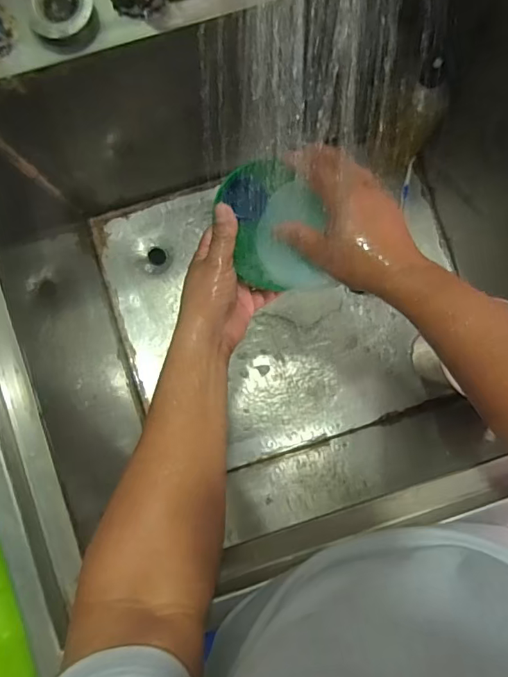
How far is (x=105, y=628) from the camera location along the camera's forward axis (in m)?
0.29

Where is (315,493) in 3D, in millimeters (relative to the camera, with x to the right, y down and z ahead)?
(109, 274, 820)

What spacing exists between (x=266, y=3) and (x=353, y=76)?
14.5 cm

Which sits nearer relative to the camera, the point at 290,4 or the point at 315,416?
the point at 290,4

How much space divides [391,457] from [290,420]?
19.3 cm

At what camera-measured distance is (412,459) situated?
82.3cm

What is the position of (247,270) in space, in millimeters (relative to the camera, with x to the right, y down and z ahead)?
(-6, -63, 441)

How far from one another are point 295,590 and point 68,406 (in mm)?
650

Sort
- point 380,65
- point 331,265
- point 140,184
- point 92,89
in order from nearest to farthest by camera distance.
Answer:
point 331,265 < point 380,65 < point 92,89 < point 140,184

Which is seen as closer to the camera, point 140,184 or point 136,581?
point 136,581

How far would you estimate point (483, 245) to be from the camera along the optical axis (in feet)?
2.75

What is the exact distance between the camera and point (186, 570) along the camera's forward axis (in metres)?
0.33

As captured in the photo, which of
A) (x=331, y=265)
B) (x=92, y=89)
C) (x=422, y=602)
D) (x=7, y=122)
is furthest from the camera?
(x=92, y=89)

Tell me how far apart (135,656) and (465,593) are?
0.652ft

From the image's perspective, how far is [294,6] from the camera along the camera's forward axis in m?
0.51

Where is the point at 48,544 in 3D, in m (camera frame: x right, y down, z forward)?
(-0.190, 0.192, 0.439)

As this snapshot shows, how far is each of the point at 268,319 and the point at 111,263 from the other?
300 mm

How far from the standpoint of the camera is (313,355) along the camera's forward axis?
32.85 inches

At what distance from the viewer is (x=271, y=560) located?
44.3cm

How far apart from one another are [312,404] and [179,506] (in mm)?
509

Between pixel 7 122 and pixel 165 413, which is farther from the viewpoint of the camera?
pixel 7 122

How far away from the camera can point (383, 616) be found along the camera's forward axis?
291 mm

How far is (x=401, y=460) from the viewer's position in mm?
826
